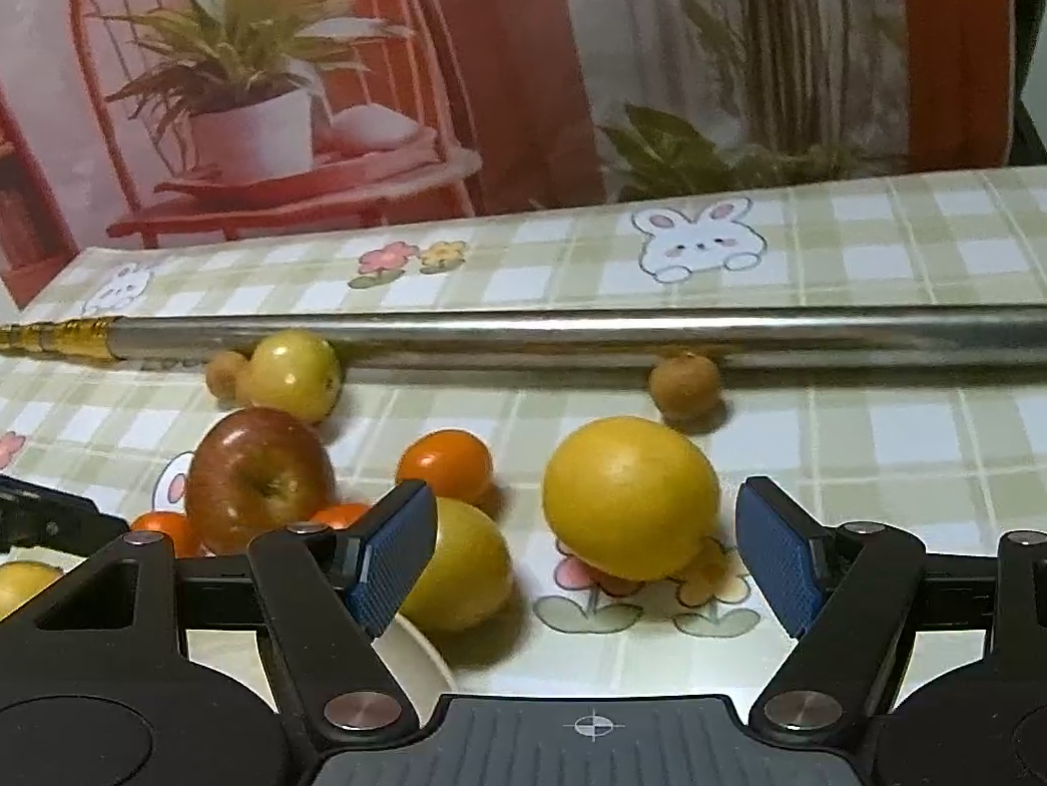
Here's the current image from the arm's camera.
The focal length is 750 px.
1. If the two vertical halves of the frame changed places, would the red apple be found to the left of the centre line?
no
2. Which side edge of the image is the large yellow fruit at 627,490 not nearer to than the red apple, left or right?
left
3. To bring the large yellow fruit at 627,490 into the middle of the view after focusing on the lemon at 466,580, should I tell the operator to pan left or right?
right
